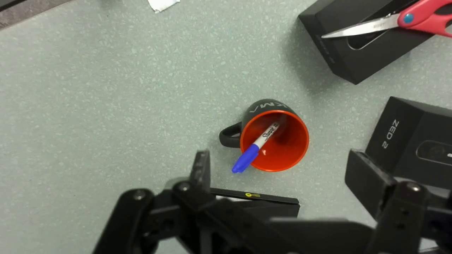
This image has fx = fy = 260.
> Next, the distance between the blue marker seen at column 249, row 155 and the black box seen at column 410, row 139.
The direct distance between the blue marker seen at column 249, row 155 and the black box seen at column 410, row 139 works out to 211mm.
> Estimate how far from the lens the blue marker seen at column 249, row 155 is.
In this image, the depth of the blue marker seen at column 249, row 155 is roughly 328mm.
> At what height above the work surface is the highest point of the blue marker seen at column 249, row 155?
Measured up from the work surface, the highest point of the blue marker seen at column 249, row 155 is at 113mm.
